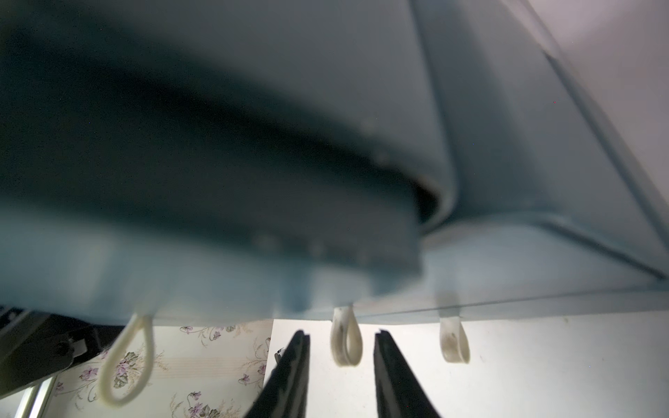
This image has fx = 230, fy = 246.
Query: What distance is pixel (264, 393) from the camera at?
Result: 6.6 centimetres
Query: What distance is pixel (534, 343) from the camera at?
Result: 13.1 centimetres
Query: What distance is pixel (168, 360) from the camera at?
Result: 51.2 centimetres
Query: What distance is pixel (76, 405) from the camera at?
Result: 43.6 centimetres
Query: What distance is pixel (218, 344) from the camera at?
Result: 55.7 centimetres
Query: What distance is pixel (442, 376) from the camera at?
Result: 17.1 centimetres
